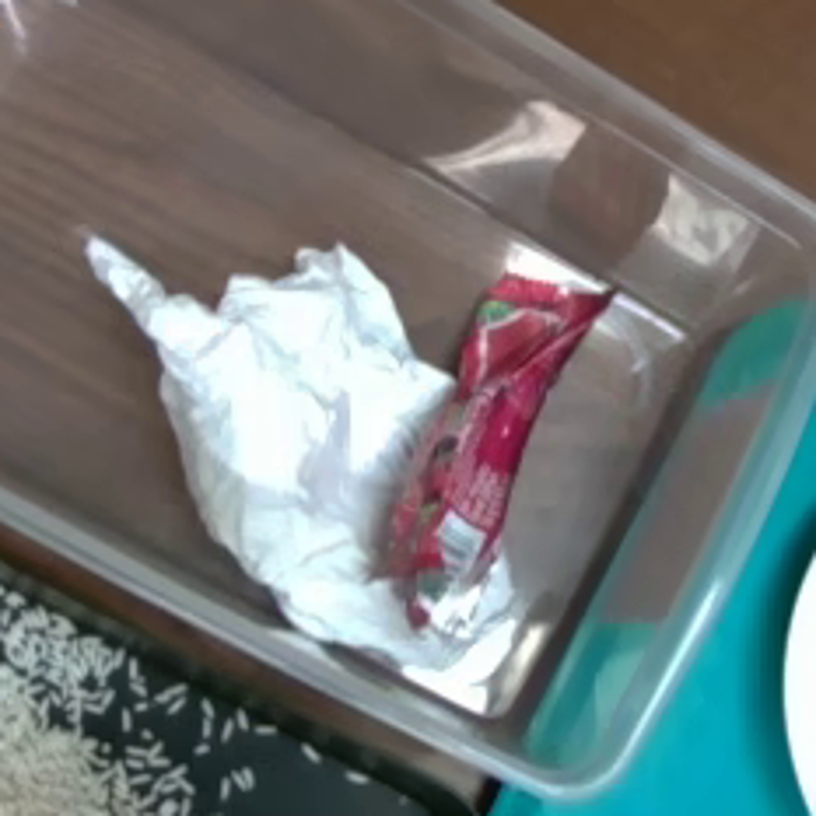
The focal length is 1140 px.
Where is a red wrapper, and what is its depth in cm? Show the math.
Position in the image: (537, 316)
Edge pixels: (431, 424), (518, 461)
Size in the image = sqrt((518 - 431)^2 + (461 - 424)^2) = 95 px
Actual size: about 3.1 cm
Depth = focal length * actual size / size in the image = 1140 * 3.1 / 95 = 37.2 cm
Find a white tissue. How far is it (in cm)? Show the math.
Position in the image: (302, 393)
Edge pixels: (202, 510), (443, 405)
Size in the image = sqrt((443 - 202)^2 + (510 - 405)^2) = 263 px
Actual size: about 8.5 cm
Depth = focal length * actual size / size in the image = 1140 * 8.5 / 263 = 36.8 cm
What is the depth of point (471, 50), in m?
0.331
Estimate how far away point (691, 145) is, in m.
0.329
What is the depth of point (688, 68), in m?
0.445
